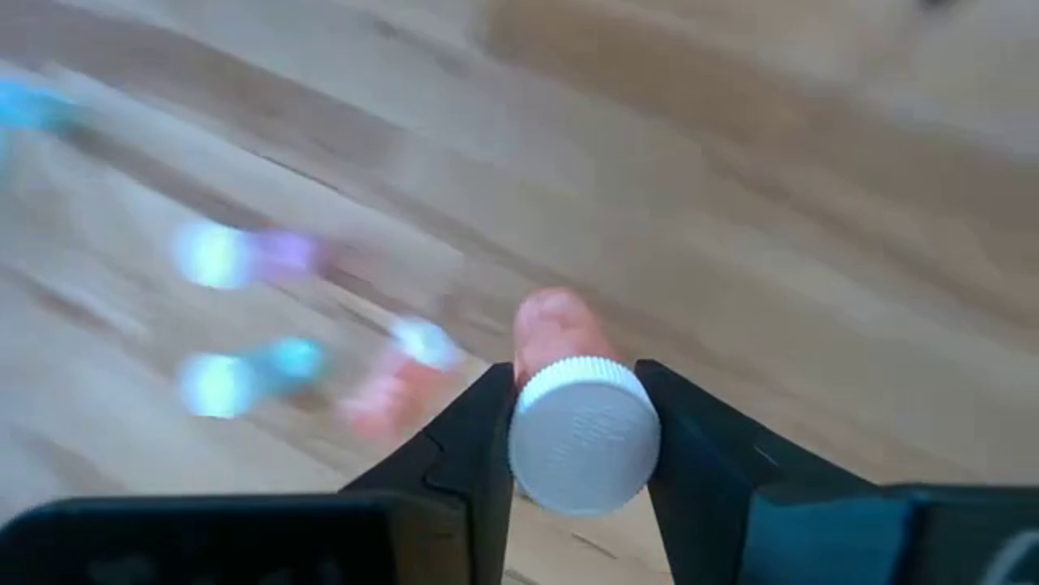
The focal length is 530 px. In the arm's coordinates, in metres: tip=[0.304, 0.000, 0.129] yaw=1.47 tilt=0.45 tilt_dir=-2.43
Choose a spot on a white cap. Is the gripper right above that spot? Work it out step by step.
White cap: at (586, 423)
Going straight down, the gripper lands at: (581, 381)
Offset right in the picture ≈ 0.006 m
Offset up in the picture ≈ -0.001 m
Picture right, in the arm's axes = (cos(yaw), sin(yaw)) = (cos(1.47), sin(1.47)) = (0.101, 0.995)
Picture up, in the arm's axes = (-sin(yaw), cos(yaw)) = (-0.995, 0.101)
Move = offset right × picture right + offset up × picture up = 0.006 × (0.101, 0.995) + (-0.001) × (-0.995, 0.101) = (0.002, 0.006) m
Goal = tip + move = (0.304, 0.000) + (0.002, 0.006) = (0.306, 0.006) m
Distance to move = √(0.002² + 0.006²) = 0.006 m
Lined up (within 0.02 m)? 0.006 < 0.02, so yes
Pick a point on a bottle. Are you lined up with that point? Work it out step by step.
Bottle: at (413, 372)
Going straight down, the gripper lands at: (581, 381)
Offset right in the picture ≈ -0.118 m
Offset up in the picture ≈ -0.030 m
Picture right, in the arm's axes = (cos(yaw), sin(yaw)) = (cos(1.47), sin(1.47)) = (0.101, 0.995)
Picture up, in the arm's axes = (-sin(yaw), cos(yaw)) = (-0.995, 0.101)
Move = offset right × picture right + offset up × picture up = -0.118 × (0.101, 0.995) + (-0.030) × (-0.995, 0.101) = (0.018, -0.120) m
Goal = tip + move = (0.304, 0.000) + (0.018, -0.120) = (0.322, -0.120) m
Distance to move = √(0.018² + (-0.120)²) = 0.121 m
Lined up (within 0.02 m)? 0.121 ≥ 0.02, so no
